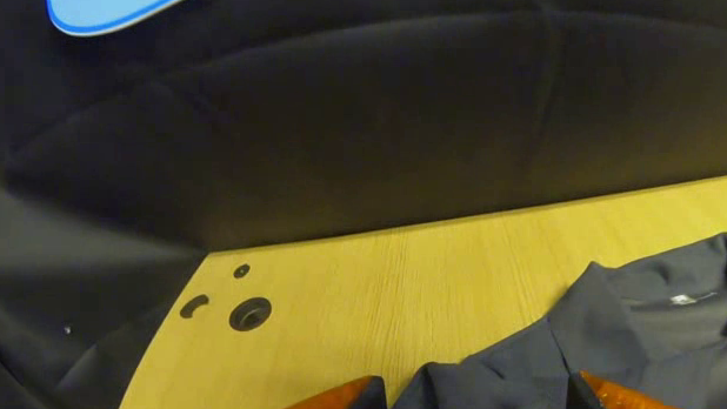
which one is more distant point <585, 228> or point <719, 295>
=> Point <585, 228>.
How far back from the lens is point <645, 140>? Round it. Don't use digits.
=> Thirty-one centimetres.
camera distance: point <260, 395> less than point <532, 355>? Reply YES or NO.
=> NO.
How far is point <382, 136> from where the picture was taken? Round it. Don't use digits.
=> Thirty-four centimetres.
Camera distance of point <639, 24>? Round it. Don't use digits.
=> Twenty-two centimetres.
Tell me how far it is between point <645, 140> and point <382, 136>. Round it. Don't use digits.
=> Twenty-seven centimetres.
